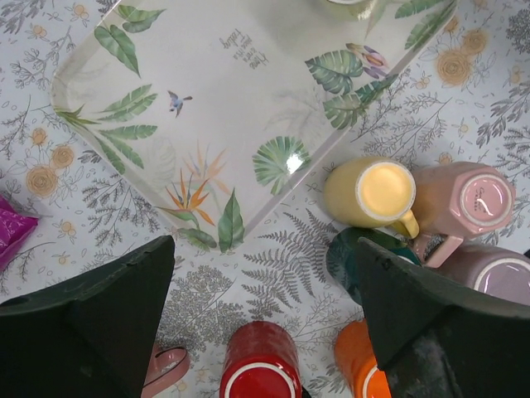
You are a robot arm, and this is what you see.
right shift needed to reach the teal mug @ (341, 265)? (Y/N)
Y
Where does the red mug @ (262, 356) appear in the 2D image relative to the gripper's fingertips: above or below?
below
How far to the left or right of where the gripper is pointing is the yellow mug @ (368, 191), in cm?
right 9.6 centimetres
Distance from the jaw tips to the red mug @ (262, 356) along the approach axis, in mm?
about 7 millimetres
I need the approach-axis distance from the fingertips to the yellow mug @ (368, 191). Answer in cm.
about 12.0 centimetres
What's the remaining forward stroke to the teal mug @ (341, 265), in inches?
about 3.3 inches
